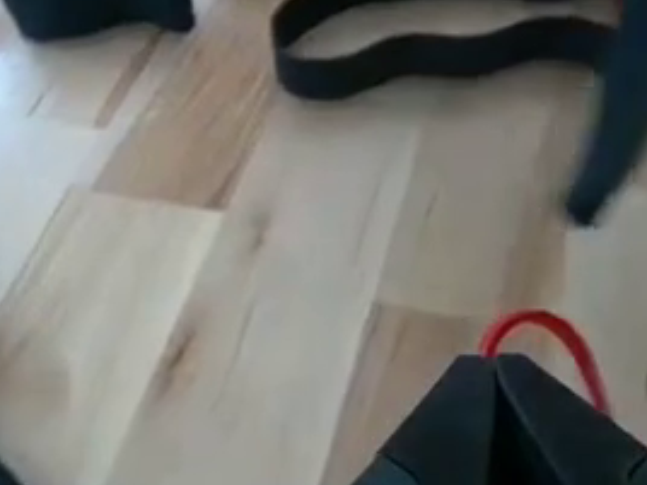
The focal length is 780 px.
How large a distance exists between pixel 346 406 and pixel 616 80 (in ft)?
0.310

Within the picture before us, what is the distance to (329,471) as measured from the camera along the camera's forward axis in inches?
6.42

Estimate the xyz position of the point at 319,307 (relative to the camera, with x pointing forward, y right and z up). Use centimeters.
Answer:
(18.8, 0.0, -1.5)

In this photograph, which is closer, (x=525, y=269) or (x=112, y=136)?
(x=525, y=269)

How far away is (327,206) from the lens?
0.676 feet

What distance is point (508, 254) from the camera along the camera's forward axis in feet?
0.627

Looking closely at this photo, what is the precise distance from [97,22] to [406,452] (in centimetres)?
21.2

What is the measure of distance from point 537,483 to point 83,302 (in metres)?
0.143

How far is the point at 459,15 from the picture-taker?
0.809ft

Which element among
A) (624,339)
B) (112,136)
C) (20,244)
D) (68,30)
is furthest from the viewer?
(68,30)

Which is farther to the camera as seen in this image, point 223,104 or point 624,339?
point 223,104

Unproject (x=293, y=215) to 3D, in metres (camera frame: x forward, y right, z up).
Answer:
(0.205, -0.007, 0.007)

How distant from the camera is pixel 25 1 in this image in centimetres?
24.3

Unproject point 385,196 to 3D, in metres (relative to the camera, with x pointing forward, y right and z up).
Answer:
(0.206, 0.017, 0.012)

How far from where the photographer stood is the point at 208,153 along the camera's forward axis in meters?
0.221

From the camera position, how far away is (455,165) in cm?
21.0

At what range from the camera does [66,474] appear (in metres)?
0.170

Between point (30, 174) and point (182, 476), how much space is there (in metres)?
0.100

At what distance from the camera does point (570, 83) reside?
225 millimetres

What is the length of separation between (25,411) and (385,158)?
107 millimetres

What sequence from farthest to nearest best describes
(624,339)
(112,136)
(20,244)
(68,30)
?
(68,30) > (112,136) > (20,244) > (624,339)

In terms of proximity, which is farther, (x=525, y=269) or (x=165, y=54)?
(x=165, y=54)
